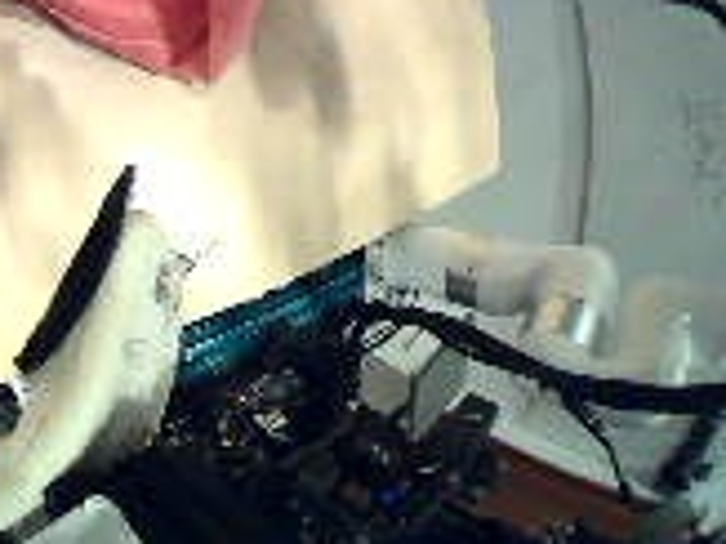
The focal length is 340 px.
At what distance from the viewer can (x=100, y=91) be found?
158 mm

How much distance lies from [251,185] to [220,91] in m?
0.089

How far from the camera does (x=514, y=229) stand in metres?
1.236

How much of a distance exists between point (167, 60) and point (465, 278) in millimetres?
402

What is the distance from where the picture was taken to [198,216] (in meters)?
0.254

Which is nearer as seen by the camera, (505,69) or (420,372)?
(505,69)

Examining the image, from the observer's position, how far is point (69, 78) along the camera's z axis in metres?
0.138

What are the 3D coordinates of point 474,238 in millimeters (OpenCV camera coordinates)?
(148, -38, 464)

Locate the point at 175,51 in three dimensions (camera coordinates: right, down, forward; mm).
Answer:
(-124, -153, 176)

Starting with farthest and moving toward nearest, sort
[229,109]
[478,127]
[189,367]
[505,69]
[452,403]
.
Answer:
[452,403]
[505,69]
[478,127]
[189,367]
[229,109]

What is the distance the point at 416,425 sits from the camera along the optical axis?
1384 mm

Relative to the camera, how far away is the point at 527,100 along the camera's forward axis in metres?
0.994

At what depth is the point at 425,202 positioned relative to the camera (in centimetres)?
52.1

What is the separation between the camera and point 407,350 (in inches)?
51.74

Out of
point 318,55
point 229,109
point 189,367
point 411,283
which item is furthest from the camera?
point 411,283

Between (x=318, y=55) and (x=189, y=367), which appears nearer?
(x=318, y=55)

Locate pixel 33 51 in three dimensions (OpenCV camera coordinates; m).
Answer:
(-0.205, -0.133, 0.111)

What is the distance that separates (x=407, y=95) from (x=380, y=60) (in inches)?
2.76

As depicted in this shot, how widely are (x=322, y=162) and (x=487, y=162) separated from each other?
45.7cm

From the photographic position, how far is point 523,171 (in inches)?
44.16

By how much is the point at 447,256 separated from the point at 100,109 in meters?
0.420

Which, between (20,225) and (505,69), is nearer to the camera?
(20,225)

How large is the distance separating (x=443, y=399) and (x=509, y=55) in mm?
1299
